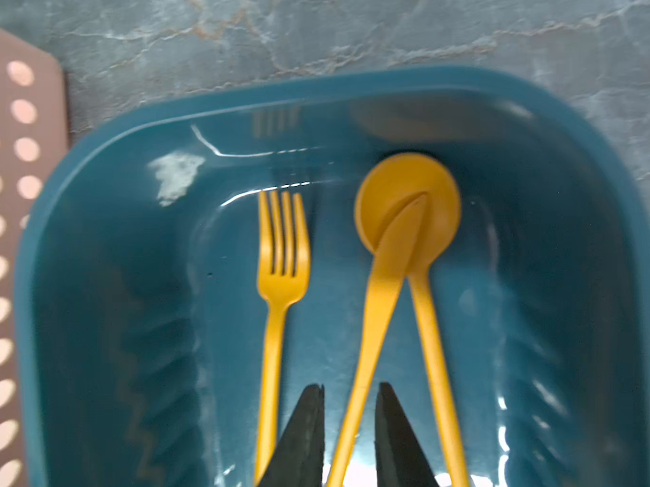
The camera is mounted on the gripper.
250 mm — is the fork at (284, 258) closer than that to the camera?
A) Yes
B) No
Answer:
A
In terms of depth, which comes first from the camera: the round spoon at (407, 184) or the spot at (395, 430)?
A) the round spoon at (407, 184)
B) the spot at (395, 430)
Answer:
B
Which is closest to the camera between the dark blue tray at (346, 82) and the yellow knife at (374, 327)?
A) the yellow knife
B) the dark blue tray
Answer:
B
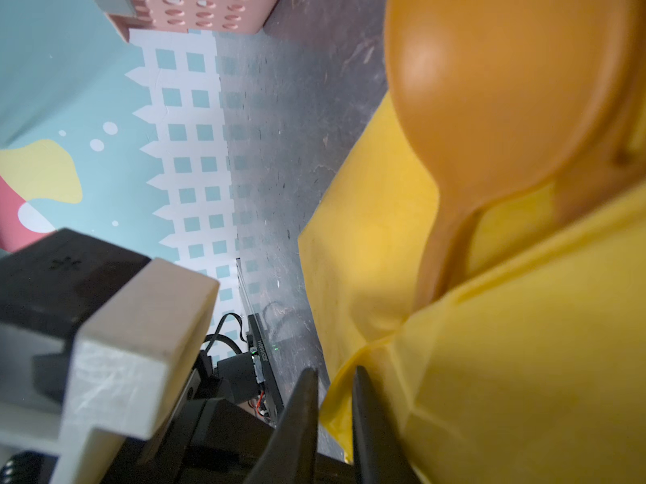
120 mm — is the spot at (367, 44) closer than that to the camera?
A) No
B) Yes
Answer:
B
In terms of depth, which comes first from the camera: the spot at (246, 392) or the spot at (194, 72)?
A) the spot at (194, 72)
B) the spot at (246, 392)
Answer:
B
Which is closest to the camera between the spot at (92, 350) and the spot at (107, 69)?
A) the spot at (92, 350)
B) the spot at (107, 69)
Answer:
A
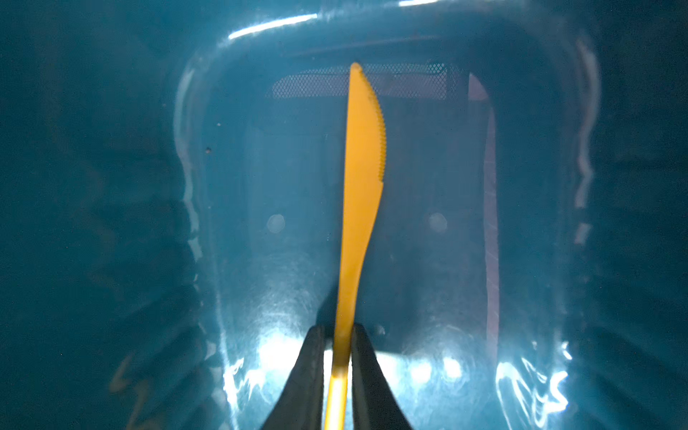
130 mm — is the spot at (517, 319) closer than that to the camera?
A) No
B) Yes
Answer:
B
Which is closest to the camera between the spot at (79, 199) and the spot at (247, 260)?
A) the spot at (247, 260)
B) the spot at (79, 199)
Answer:
B
